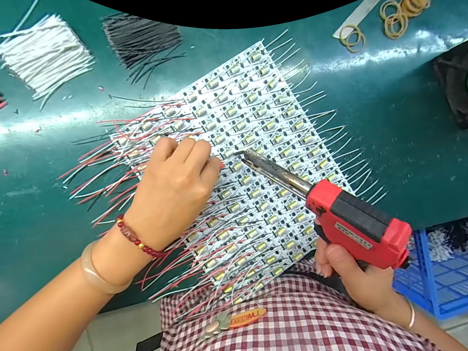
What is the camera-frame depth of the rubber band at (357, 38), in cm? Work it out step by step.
Edge pixels: (342, 27), (361, 51)
Actual size parallel to the image plane ≈ 4.4 cm
Size in the image = sqrt((361 - 342)^2 + (51 - 27)^2) = 31 px
Focal length ≈ 210 px
Depth = focal length * actual size / size in the image = 210 * 4.4 / 31 = 29.8 cm
